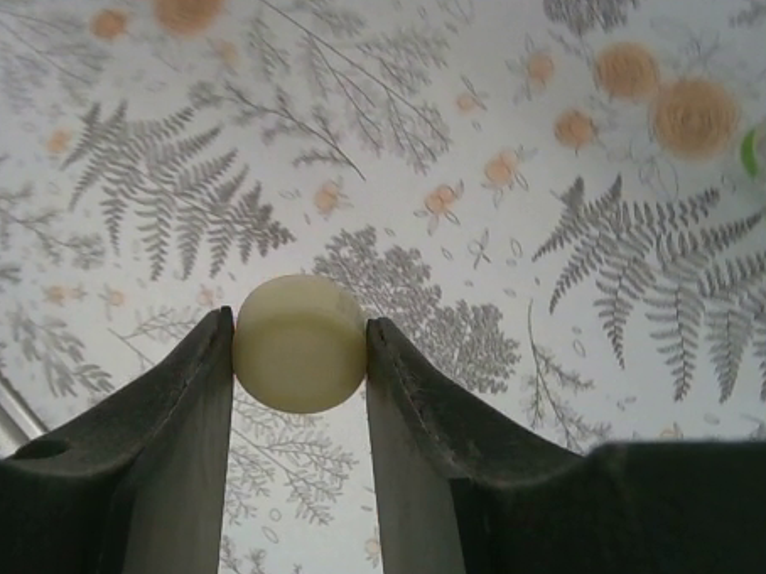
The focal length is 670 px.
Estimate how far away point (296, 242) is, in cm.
37.8
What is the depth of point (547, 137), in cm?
34.9
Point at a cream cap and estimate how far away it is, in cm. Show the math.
Location: (299, 338)
Edges: (300, 276), (300, 414)
Size in the image = 414 − 276 = 138 px
Real size ≈ 3.0 cm
Distance from the camera = focal length × real size ÷ size in the image = 670 × 3.0 ÷ 138 = 14.6 cm
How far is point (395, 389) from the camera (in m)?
0.100
